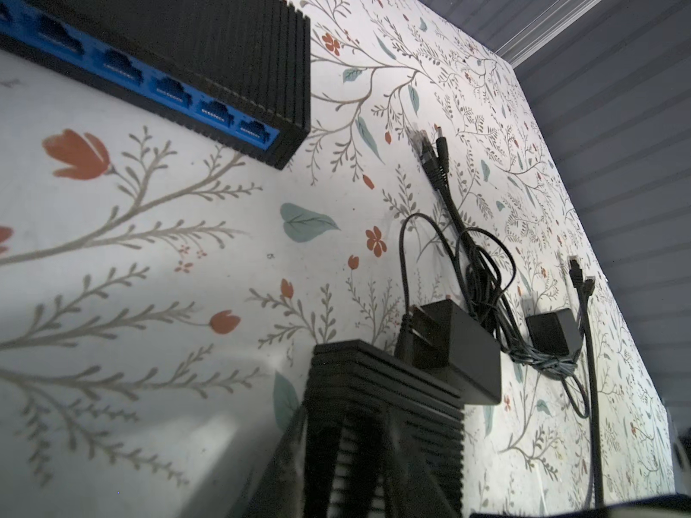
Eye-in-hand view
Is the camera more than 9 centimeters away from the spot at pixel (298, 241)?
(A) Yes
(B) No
A
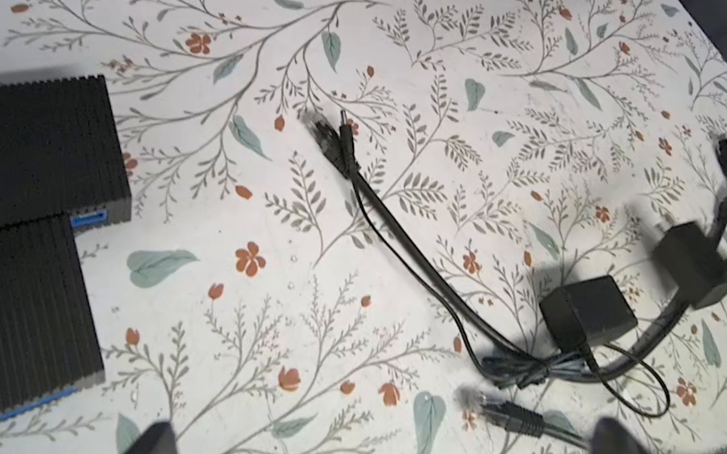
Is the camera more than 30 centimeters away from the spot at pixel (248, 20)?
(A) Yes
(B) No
A
